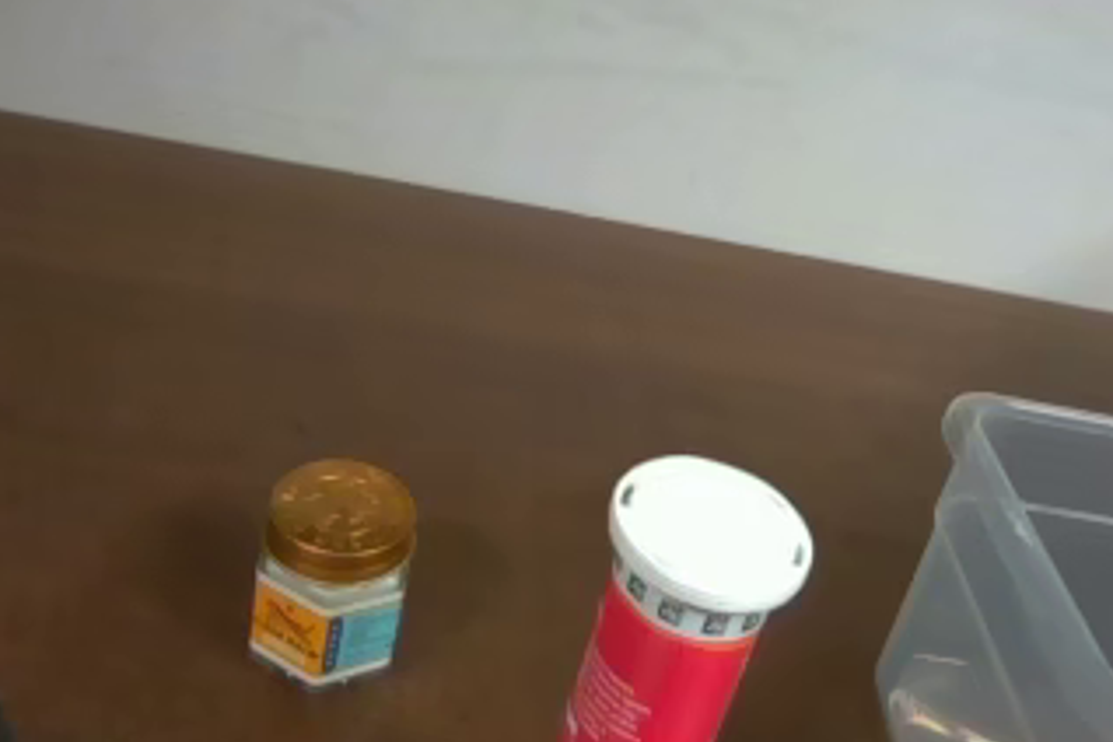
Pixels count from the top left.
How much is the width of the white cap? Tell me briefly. Maybe 3.2 cm.
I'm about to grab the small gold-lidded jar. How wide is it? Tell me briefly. About 3.9 cm.
